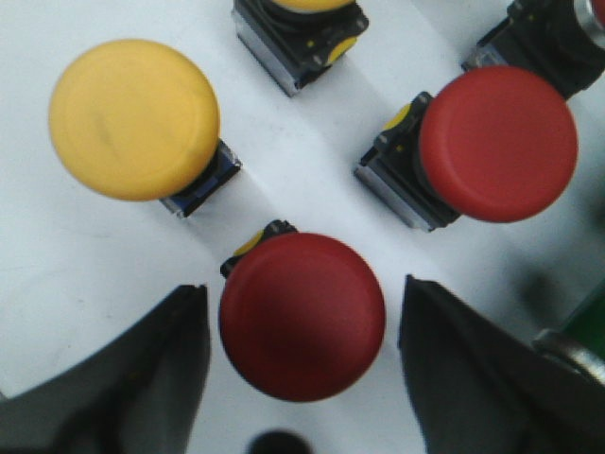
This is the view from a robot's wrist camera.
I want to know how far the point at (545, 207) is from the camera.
113 millimeters
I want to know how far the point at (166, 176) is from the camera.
107 millimeters
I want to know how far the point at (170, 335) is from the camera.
86 millimeters
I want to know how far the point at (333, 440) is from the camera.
179 millimeters
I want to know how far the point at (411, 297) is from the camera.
108 millimeters
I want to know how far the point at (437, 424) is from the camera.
94 millimeters
